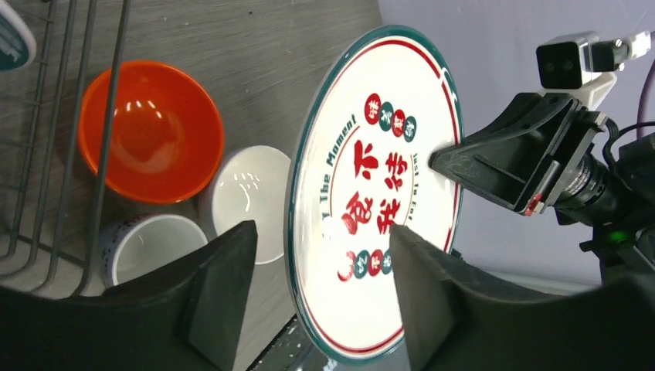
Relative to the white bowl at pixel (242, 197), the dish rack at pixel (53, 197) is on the left in the image.
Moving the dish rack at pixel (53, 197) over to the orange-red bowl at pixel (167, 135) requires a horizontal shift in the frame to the right.
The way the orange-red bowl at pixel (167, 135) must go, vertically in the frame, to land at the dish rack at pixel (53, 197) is down.
